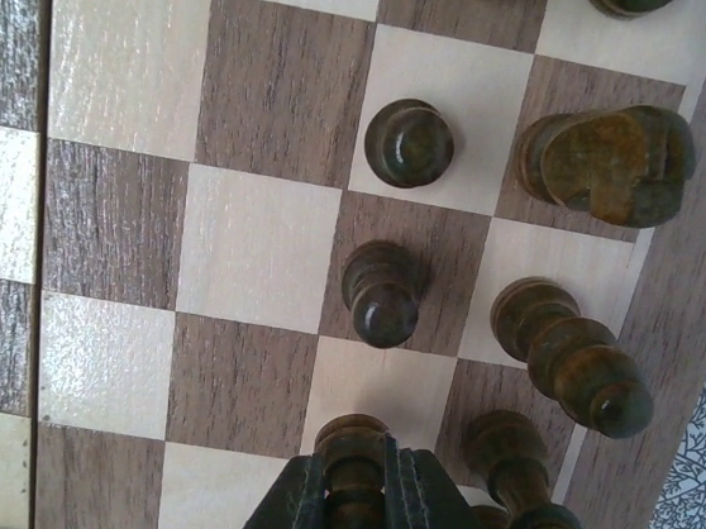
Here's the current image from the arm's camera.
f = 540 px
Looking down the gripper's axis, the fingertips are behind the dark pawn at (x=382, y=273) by 15 millimeters.
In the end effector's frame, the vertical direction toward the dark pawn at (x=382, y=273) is up.
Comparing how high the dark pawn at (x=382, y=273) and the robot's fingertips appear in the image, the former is higher.
